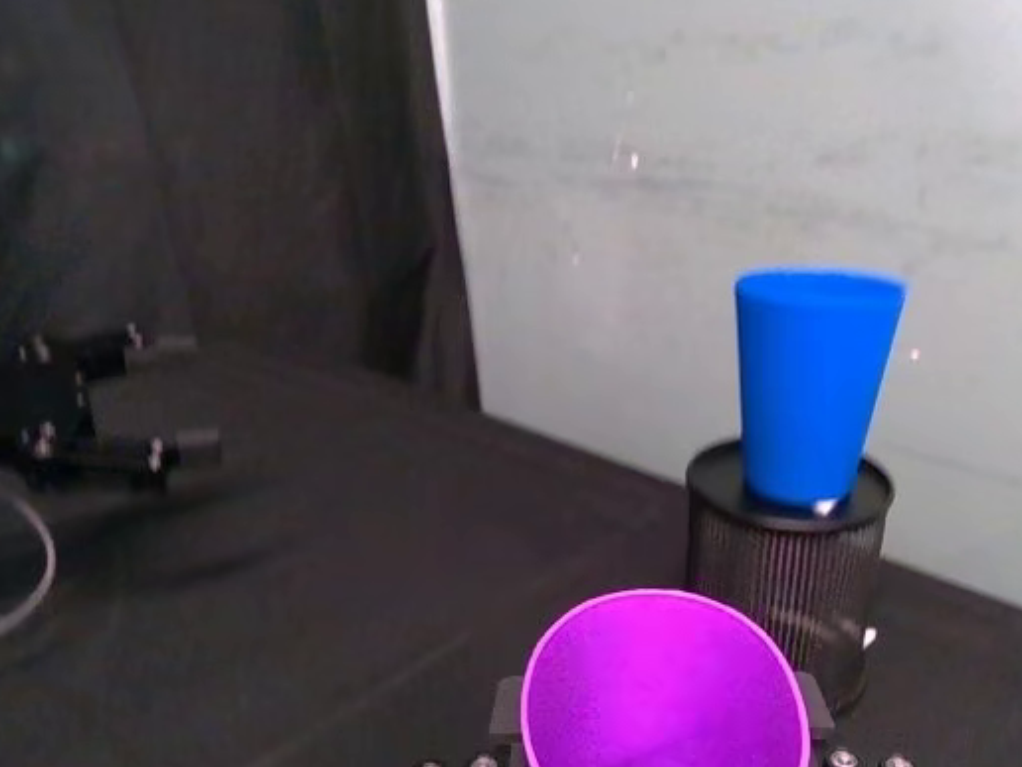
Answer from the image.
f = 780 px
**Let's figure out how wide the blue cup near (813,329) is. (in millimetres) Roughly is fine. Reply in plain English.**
Width-wise, the blue cup near (813,329) comes in at 50 millimetres.

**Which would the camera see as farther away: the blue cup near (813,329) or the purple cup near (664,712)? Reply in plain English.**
Of the blue cup near (813,329) and the purple cup near (664,712), the one with the larger depth is the blue cup.

